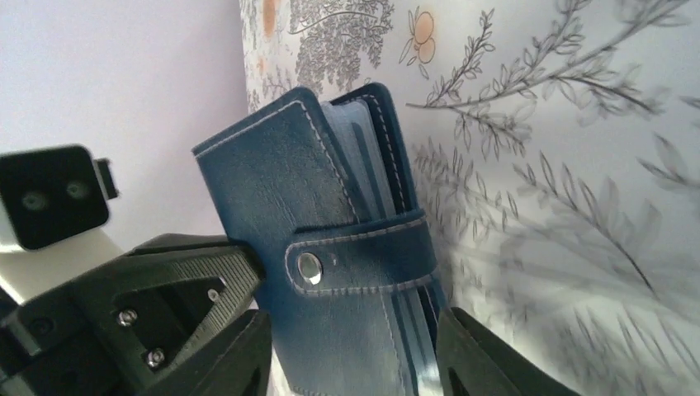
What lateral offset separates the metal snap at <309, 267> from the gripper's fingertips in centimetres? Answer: left 1.6
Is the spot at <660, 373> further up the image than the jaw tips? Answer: no
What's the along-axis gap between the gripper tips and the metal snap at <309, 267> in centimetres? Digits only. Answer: 2.3
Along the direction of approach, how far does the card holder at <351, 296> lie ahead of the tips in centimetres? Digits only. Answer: 1.5
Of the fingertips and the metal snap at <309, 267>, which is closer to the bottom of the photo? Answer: the fingertips
